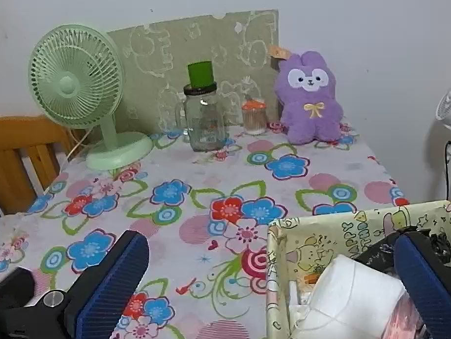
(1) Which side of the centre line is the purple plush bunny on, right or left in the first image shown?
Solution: right
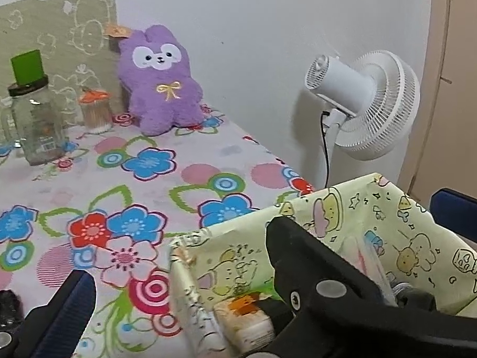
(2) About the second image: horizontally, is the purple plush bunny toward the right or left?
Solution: left
